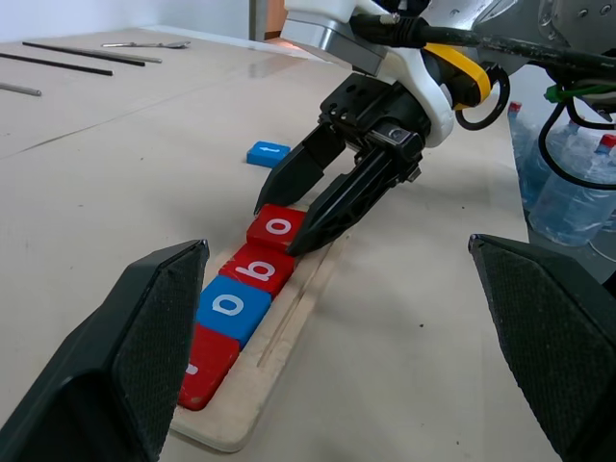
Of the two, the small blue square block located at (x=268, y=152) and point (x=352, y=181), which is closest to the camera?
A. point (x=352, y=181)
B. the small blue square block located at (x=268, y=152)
A
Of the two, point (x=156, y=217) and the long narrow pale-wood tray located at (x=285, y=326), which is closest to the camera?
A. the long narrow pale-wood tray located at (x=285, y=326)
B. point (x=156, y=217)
A
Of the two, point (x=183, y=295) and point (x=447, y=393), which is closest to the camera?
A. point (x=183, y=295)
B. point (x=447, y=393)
A
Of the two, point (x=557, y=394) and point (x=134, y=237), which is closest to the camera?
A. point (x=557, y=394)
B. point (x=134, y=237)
A
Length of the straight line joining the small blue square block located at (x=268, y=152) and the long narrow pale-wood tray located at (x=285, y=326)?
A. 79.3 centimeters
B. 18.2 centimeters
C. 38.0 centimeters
B
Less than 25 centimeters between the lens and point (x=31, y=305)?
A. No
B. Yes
B
